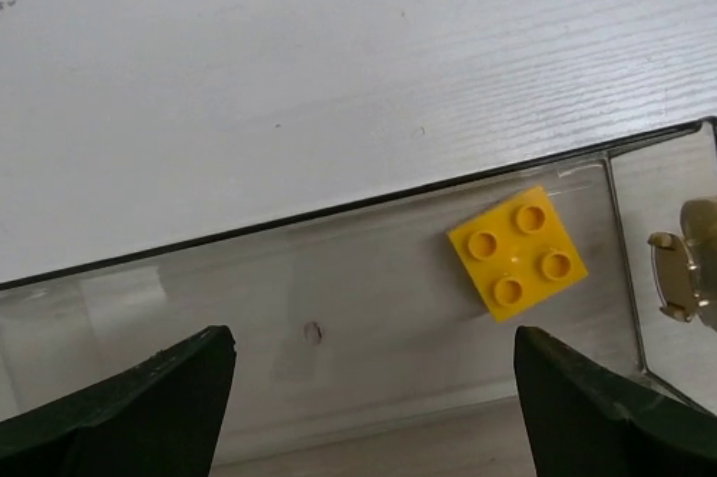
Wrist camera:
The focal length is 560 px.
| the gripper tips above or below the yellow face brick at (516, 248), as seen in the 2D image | Below. |
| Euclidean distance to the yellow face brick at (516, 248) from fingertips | 5 cm. |
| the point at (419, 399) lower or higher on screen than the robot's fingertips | Lower. |
